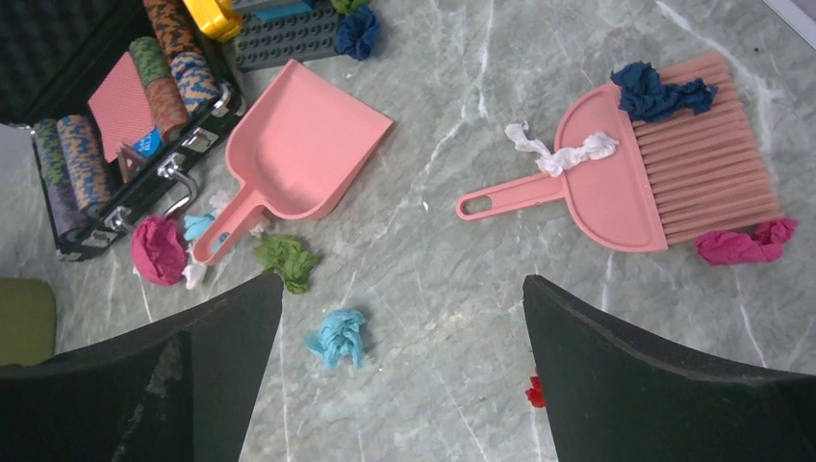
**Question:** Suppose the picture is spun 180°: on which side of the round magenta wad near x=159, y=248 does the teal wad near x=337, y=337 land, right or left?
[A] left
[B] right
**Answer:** A

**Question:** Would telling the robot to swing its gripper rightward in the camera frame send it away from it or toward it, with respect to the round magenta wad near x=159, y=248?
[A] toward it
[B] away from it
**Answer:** B

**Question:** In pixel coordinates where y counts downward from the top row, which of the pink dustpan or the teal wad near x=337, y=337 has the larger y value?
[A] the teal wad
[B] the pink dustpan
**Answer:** A

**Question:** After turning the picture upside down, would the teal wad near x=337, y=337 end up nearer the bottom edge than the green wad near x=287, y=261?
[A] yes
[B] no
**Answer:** B

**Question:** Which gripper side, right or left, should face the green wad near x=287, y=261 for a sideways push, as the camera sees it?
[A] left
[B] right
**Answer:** A

